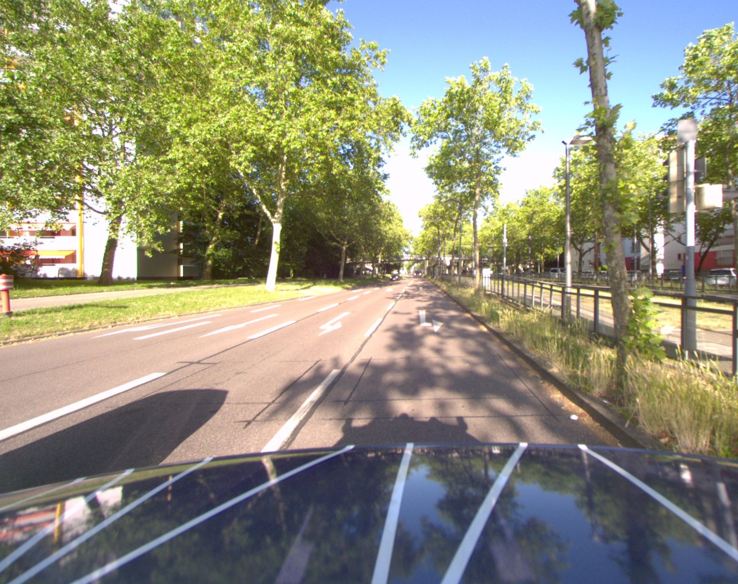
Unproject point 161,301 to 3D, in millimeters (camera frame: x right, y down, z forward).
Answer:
(-9269, 394, 16556)

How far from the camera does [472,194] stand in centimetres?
1975

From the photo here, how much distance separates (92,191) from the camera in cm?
2020

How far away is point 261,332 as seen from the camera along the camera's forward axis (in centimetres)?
1059

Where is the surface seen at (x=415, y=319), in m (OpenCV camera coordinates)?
(1.69, 0.96, 11.83)

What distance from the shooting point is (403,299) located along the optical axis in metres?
19.7

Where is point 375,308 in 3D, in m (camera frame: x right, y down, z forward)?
(0.40, 0.77, 15.84)

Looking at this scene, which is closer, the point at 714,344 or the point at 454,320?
the point at 714,344

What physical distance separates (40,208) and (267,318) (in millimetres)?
10690

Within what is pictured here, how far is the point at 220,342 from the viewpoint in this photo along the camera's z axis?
9355 millimetres

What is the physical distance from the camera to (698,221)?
15.7 feet

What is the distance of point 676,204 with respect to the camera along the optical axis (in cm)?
502

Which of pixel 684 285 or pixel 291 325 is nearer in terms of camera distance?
pixel 684 285

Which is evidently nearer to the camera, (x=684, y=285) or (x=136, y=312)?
(x=684, y=285)

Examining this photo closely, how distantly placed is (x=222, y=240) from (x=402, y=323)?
32325mm

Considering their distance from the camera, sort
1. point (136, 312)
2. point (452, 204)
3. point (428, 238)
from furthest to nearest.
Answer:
point (428, 238), point (452, 204), point (136, 312)

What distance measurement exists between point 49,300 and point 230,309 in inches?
293

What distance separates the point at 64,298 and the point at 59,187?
6.50 m

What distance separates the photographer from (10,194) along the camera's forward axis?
15.2m

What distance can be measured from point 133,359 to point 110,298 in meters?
11.4

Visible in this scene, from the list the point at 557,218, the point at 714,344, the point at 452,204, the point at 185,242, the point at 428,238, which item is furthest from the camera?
the point at 428,238

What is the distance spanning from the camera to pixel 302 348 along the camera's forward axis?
26.8ft

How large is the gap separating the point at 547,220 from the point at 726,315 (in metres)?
39.2
